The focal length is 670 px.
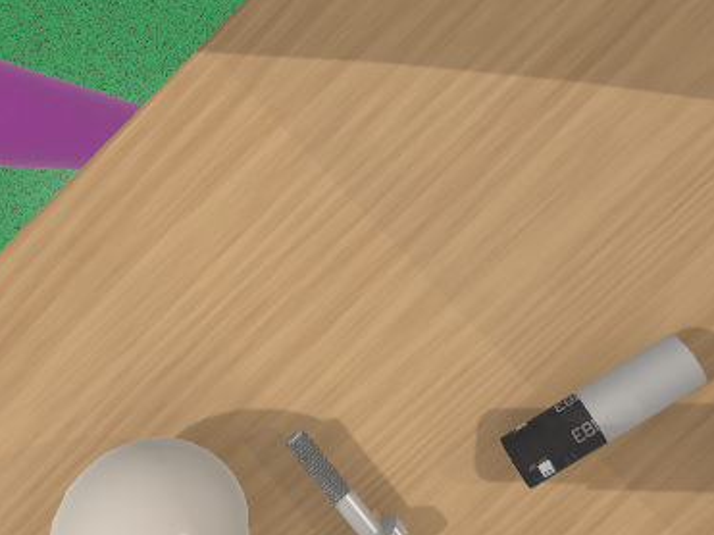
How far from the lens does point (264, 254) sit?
0.22 metres

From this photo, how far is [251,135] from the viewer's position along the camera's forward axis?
219 millimetres

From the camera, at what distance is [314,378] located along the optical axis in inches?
8.96

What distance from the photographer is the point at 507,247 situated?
0.718ft

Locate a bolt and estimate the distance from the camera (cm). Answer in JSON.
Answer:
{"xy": [372, 534], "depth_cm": 21.9}

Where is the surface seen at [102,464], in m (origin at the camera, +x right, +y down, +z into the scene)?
(-0.073, 0.057, 0.197)

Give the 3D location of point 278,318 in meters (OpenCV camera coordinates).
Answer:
(-0.026, 0.017, 0.226)

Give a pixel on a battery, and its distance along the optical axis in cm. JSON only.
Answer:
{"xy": [603, 410], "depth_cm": 20.6}

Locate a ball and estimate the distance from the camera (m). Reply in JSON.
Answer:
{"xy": [153, 530], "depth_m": 0.181}

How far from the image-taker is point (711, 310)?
218mm

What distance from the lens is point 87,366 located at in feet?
0.76

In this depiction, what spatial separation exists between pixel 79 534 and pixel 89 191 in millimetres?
105

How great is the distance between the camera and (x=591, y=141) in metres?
0.21

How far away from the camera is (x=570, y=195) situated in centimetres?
21.6
